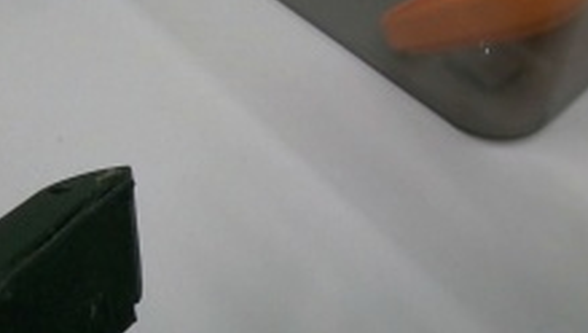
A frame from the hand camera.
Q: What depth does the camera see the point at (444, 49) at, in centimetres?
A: About 16.7 centimetres.
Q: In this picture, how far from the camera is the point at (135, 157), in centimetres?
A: 18.6 centimetres, roughly.
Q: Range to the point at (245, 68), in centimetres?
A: The point at (245, 68) sits about 20.3 centimetres away.
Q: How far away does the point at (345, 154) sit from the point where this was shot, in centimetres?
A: The point at (345, 154) sits about 17.8 centimetres away.
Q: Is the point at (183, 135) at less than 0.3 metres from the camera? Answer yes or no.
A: yes
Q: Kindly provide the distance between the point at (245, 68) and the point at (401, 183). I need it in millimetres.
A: My estimate is 71 millimetres.
